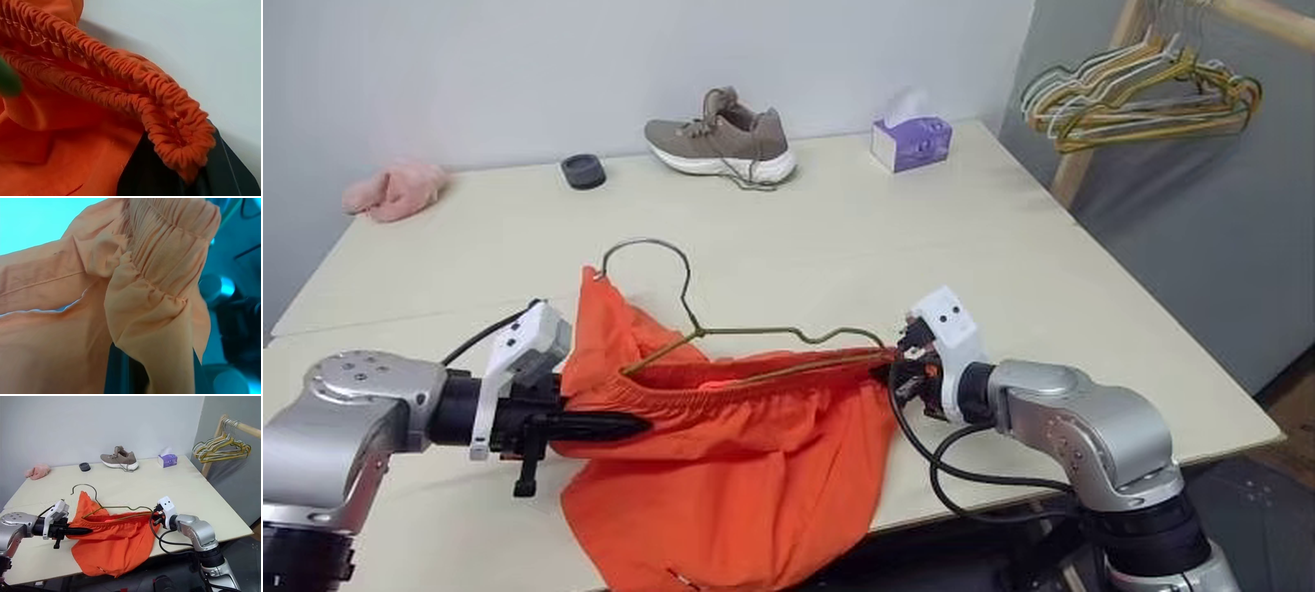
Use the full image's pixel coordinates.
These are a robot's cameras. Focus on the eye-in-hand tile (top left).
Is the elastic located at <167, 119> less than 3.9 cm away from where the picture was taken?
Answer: No.
